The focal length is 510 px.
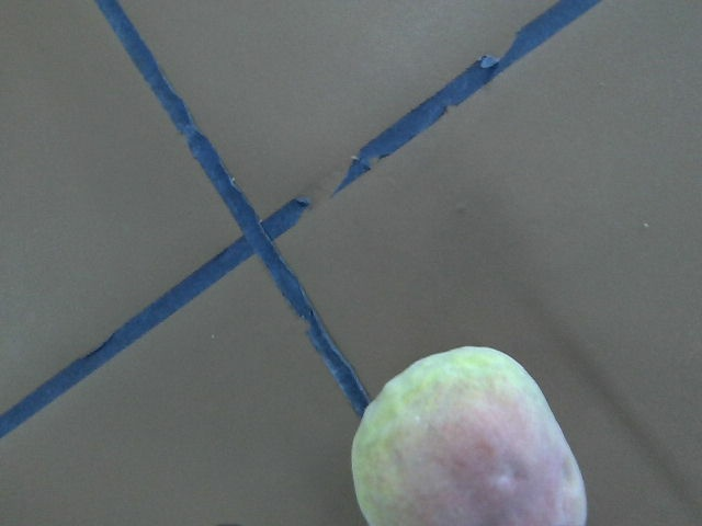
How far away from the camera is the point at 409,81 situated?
0.217 metres

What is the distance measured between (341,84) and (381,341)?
0.114 m

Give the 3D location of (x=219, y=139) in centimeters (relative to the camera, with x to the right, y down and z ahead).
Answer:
(-6.2, -5.7, 23.7)

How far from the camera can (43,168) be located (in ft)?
0.846

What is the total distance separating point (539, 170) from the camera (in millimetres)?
205

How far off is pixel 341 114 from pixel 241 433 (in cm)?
15.0

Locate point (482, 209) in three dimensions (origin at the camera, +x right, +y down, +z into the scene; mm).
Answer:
(54, -21, 209)

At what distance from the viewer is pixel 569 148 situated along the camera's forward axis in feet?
0.664

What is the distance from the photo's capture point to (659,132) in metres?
0.195

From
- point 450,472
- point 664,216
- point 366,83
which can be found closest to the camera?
point 450,472

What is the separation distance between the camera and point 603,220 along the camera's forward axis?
199 millimetres

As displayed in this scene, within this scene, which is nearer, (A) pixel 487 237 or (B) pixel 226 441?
(A) pixel 487 237

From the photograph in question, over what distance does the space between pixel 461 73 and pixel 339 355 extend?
0.429 feet

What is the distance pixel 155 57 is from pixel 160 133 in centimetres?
3.7

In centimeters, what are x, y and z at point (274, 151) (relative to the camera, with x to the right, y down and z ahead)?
(-3.5, -5.0, 23.0)

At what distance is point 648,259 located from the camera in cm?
19.5

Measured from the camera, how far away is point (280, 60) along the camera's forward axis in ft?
0.758

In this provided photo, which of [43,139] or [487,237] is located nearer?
[487,237]

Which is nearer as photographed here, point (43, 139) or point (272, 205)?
point (272, 205)

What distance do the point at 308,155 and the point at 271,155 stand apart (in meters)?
0.018

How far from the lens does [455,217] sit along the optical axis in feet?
0.694

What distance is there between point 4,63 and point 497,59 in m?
0.250

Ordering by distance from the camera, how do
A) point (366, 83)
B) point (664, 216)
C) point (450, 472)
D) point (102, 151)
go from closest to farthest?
point (450, 472), point (664, 216), point (366, 83), point (102, 151)
